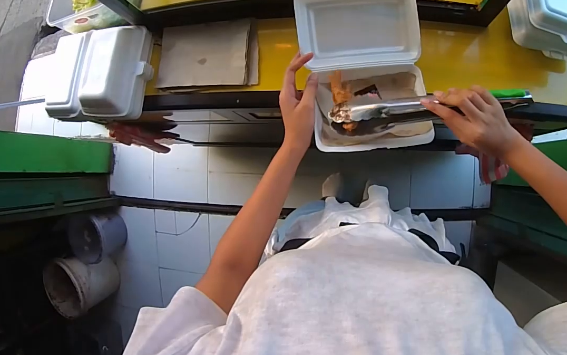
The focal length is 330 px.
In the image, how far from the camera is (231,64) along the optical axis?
0.544m

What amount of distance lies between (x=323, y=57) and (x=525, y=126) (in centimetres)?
42.6

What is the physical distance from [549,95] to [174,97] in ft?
2.455

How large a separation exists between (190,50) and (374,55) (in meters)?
0.338

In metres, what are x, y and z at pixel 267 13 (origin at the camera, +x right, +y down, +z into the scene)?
(-0.034, -0.291, 0.529)

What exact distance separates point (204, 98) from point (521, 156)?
533mm

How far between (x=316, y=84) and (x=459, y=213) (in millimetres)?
1113

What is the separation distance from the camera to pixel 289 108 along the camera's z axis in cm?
46.0

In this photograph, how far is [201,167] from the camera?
1.434 metres

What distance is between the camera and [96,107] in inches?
21.02

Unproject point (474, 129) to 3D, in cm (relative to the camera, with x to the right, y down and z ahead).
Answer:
(23.7, -5.7, 35.2)

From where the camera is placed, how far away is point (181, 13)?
55.2 centimetres

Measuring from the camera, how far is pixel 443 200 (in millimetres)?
1254

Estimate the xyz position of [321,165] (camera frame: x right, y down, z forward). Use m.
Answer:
(0.163, -0.052, 1.403)

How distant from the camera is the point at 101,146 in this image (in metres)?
1.395

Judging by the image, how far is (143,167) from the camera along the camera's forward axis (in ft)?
4.923

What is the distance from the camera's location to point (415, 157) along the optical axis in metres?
1.267
